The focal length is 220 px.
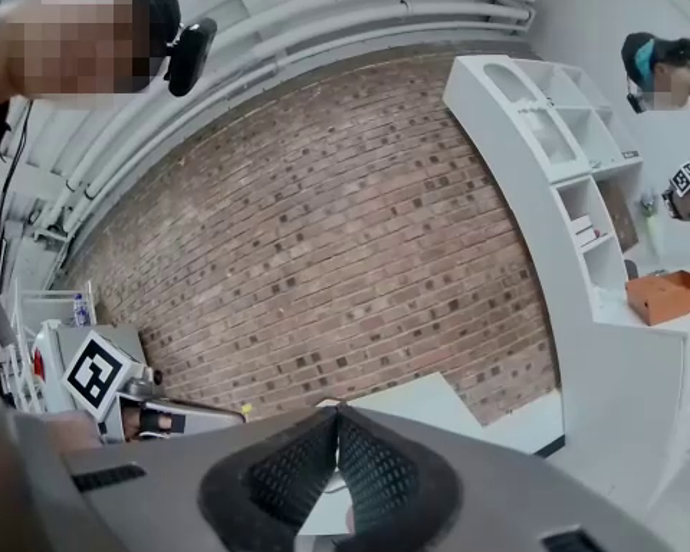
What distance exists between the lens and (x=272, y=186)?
1.03m

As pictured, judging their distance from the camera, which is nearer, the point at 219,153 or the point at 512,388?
the point at 512,388

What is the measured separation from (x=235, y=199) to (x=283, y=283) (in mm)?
538

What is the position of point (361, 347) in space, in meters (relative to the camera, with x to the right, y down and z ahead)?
(0.071, 0.301, 0.888)

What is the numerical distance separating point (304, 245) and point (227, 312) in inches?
20.11

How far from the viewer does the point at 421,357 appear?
2.787ft

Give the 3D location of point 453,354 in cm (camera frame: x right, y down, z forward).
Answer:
(46.6, 32.7, 83.3)

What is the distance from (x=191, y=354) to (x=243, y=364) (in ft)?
1.17

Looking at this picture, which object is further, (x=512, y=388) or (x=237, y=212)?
(x=237, y=212)

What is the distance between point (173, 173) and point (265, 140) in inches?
27.13

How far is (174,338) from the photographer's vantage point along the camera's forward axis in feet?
3.41

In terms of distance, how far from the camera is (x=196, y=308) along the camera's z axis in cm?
103.0

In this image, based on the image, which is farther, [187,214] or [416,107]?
[187,214]

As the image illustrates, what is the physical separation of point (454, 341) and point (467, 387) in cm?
22.6

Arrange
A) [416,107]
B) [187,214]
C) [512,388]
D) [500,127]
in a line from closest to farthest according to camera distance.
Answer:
[500,127]
[512,388]
[416,107]
[187,214]

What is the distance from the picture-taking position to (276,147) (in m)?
1.05

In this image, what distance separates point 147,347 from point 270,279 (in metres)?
1.04

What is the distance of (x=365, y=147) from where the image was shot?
3.226ft

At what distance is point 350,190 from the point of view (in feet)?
3.18

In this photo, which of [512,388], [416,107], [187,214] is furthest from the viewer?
[187,214]

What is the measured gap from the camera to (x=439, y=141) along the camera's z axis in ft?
3.09

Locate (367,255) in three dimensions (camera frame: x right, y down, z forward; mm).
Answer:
(95, -90, 927)

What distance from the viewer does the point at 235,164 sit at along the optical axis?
1.08m
